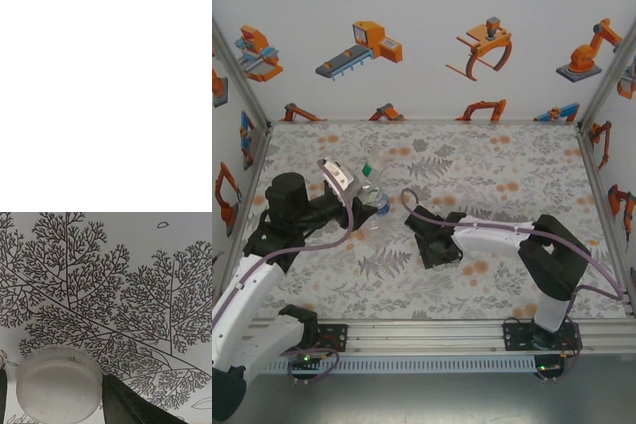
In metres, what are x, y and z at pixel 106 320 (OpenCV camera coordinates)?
(0.000, 0.001, 0.136)

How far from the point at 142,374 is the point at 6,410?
0.071m

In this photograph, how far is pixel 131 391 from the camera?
118mm

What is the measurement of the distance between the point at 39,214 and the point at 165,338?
75 millimetres

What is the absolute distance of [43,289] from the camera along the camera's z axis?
126mm

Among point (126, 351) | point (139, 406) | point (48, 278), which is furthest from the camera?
point (126, 351)

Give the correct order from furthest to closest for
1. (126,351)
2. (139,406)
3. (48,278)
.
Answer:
1. (126,351)
2. (48,278)
3. (139,406)

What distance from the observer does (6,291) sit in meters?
0.124

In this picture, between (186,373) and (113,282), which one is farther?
(186,373)

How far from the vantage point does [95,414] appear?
6.36 inches

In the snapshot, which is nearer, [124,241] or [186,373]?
[124,241]

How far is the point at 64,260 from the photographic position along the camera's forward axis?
121mm

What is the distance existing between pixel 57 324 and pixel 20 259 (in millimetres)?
32

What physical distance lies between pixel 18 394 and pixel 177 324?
77 millimetres

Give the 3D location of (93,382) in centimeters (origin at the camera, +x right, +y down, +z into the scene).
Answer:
(-0.6, 2.9, 13.8)

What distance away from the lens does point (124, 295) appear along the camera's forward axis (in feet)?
0.431

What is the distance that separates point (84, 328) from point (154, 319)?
0.030m

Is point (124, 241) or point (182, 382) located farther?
point (182, 382)

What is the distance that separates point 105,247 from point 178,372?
7.1 cm

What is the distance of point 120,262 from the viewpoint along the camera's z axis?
0.125 m

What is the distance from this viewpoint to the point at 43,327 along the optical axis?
0.134 m

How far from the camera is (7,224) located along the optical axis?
0.369ft

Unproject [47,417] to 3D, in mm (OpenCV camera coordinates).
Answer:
(-27, 47, 143)
